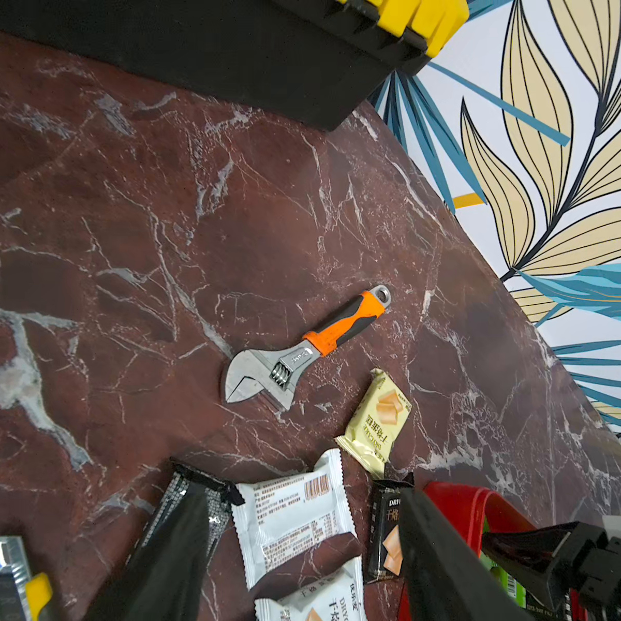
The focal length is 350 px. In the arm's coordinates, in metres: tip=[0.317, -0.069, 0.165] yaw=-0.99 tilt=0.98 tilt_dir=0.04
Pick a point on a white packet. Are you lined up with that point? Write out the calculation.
White packet: at (295, 512)
Where the gripper would land, going straight down: (148, 467)
Offset right in the picture ≈ 0.095 m
Offset up in the picture ≈ -0.030 m
Picture right, in the arm's axes = (cos(yaw), sin(yaw)) = (cos(-0.99), sin(-0.99)) = (0.549, -0.836)
Picture up, in the arm's axes = (-sin(yaw), cos(yaw)) = (0.836, 0.549)
Move = offset right · picture right + offset up · picture up = 0.095 · (0.549, -0.836) + (-0.030) · (0.836, 0.549) = (0.027, -0.096) m
New position = tip + move = (0.317, -0.069) + (0.027, -0.096) = (0.344, -0.165) m
Distance to move = √(0.027² + (-0.096)²) = 0.100 m
Lined up (within 0.02 m)? 0.100 ≥ 0.02, so no
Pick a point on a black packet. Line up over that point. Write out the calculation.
Black packet: at (384, 516)
Where the gripper would land, going straight down: (148, 467)
Offset right in the picture ≈ 0.178 m
Offset up in the picture ≈ -0.042 m
Picture right, in the arm's axes = (cos(yaw), sin(yaw)) = (cos(-0.99), sin(-0.99)) = (0.549, -0.836)
Picture up, in the arm's axes = (-sin(yaw), cos(yaw)) = (0.836, 0.549)
Move = offset right · picture right + offset up · picture up = 0.178 · (0.549, -0.836) + (-0.042) · (0.836, 0.549) = (0.063, -0.172) m
New position = tip + move = (0.317, -0.069) + (0.063, -0.172) = (0.380, -0.241) m
Distance to move = √(0.063² + (-0.172)²) = 0.183 m
Lined up already (within 0.02 m)? 0.183 ≥ 0.02, so no
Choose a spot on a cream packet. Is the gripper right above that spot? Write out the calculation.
Cream packet: at (378, 421)
Where the gripper would land, going straight down: (148, 467)
Offset right in the picture ≈ 0.180 m
Offset up in the picture ≈ 0.027 m
Picture right, in the arm's axes = (cos(yaw), sin(yaw)) = (cos(-0.99), sin(-0.99)) = (0.549, -0.836)
Picture up, in the arm's axes = (-sin(yaw), cos(yaw)) = (0.836, 0.549)
Move = offset right · picture right + offset up · picture up = 0.180 · (0.549, -0.836) + 0.027 · (0.836, 0.549) = (0.121, -0.136) m
New position = tip + move = (0.317, -0.069) + (0.121, -0.136) = (0.438, -0.205) m
Distance to move = √(0.121² + (-0.136)²) = 0.182 m
Lined up (within 0.02 m)? 0.182 ≥ 0.02, so no
